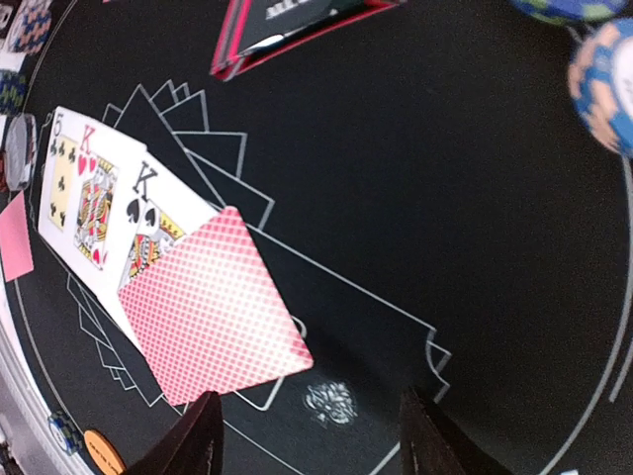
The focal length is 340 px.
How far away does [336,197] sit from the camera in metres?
0.104

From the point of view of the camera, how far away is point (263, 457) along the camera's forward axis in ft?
0.416

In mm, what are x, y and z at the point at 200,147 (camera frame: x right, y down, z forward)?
(-41, -33, 123)

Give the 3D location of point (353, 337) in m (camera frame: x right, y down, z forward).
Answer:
(0.015, 0.033, 0.106)

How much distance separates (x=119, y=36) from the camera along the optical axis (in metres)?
0.141

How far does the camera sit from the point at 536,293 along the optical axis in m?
0.082

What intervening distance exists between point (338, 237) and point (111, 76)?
144 millimetres

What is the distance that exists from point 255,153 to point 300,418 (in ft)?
0.322

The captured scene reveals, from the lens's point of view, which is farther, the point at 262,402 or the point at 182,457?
the point at 262,402

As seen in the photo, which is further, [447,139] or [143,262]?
[143,262]

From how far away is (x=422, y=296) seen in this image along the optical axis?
0.314 feet

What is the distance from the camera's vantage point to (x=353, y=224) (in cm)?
10.2

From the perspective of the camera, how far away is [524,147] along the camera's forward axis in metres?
0.080

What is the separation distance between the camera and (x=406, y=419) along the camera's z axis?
90 millimetres

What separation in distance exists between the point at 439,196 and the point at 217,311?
90mm

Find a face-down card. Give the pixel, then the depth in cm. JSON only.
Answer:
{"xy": [213, 305], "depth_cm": 12.7}

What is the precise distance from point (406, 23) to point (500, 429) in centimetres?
13.4
